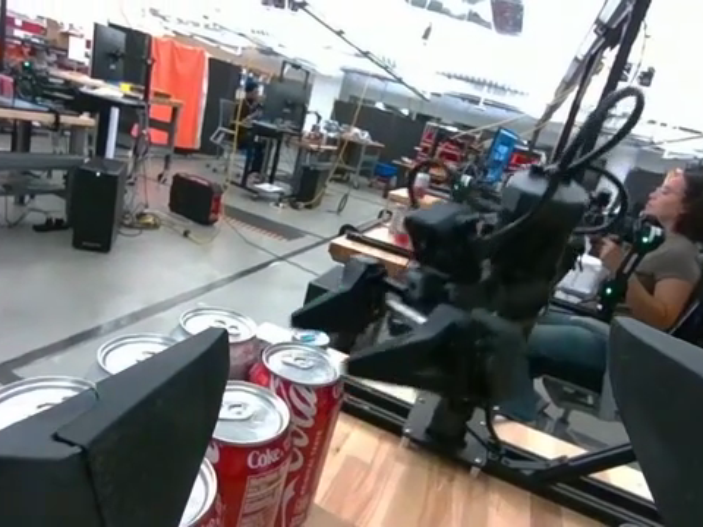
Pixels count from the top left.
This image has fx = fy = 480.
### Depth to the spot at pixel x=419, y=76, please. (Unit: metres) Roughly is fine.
about 5.05 metres

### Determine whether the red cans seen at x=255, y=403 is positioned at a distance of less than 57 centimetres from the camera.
yep

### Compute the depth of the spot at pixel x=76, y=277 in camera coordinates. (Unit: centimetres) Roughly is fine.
about 282 centimetres

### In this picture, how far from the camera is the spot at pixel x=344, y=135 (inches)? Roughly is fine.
about 212 inches

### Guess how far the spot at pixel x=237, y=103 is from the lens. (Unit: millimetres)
about 5346 millimetres

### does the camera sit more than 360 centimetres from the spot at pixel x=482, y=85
yep

